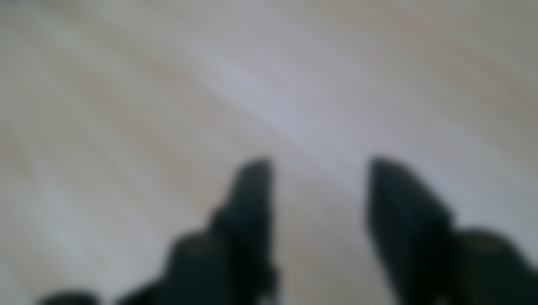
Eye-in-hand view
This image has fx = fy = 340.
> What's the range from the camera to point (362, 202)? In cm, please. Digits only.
18.5
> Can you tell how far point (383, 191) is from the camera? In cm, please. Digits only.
8.5
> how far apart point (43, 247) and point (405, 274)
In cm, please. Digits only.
19.9
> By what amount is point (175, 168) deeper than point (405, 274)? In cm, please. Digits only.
13.4
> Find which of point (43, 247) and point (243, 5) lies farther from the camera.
point (243, 5)
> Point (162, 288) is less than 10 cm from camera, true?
Yes
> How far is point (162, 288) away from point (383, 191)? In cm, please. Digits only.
5.6
